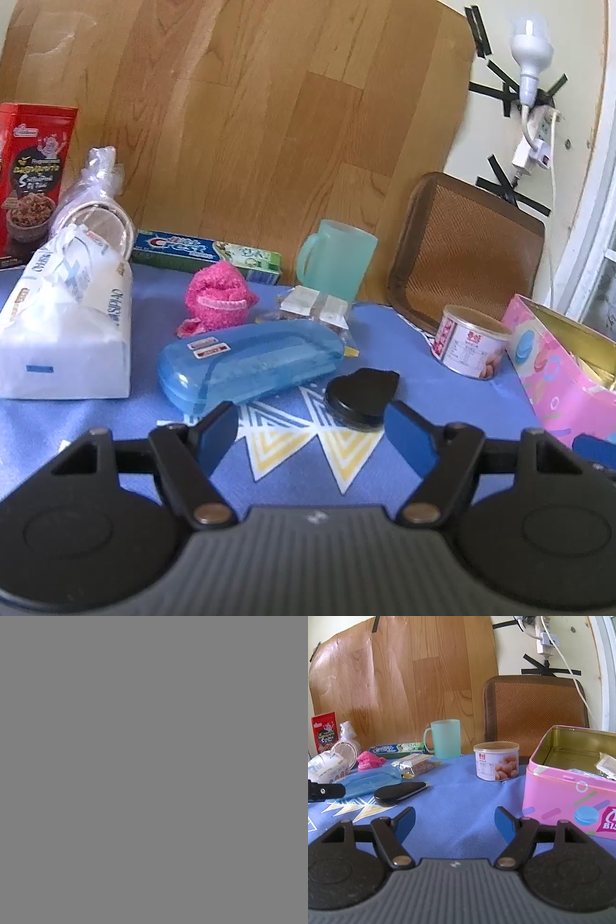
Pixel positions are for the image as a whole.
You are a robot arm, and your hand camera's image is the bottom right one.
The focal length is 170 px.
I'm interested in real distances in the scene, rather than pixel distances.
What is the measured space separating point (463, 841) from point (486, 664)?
1.642 feet

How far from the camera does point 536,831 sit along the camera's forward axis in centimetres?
7.9

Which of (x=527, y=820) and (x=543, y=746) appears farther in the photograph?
(x=543, y=746)

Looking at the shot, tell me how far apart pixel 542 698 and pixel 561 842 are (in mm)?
514

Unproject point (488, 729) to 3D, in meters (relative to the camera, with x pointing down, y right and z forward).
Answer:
(-0.119, 0.081, 0.516)

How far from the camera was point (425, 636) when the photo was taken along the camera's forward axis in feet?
1.442

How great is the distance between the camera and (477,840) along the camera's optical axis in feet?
0.560

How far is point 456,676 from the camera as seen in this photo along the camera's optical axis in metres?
0.491

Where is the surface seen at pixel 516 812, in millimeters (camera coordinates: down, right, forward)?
(52, 67, 209)

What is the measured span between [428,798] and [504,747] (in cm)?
15.9

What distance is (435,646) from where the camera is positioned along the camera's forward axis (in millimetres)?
453

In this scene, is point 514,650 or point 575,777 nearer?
point 575,777

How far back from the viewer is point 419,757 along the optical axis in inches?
14.53

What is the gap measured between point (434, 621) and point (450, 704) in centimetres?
29.8

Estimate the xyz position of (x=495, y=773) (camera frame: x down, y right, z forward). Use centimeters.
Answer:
(0.6, 5.7, 29.7)

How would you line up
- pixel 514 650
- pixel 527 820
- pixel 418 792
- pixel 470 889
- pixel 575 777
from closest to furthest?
pixel 470 889, pixel 527 820, pixel 575 777, pixel 418 792, pixel 514 650

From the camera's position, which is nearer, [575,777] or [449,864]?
[449,864]

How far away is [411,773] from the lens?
0.332 metres

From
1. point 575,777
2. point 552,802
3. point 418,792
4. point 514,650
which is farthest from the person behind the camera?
point 514,650

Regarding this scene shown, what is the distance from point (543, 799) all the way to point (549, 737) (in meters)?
0.227

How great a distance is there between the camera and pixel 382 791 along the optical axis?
263mm

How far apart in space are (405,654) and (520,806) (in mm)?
555

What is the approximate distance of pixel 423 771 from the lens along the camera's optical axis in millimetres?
365
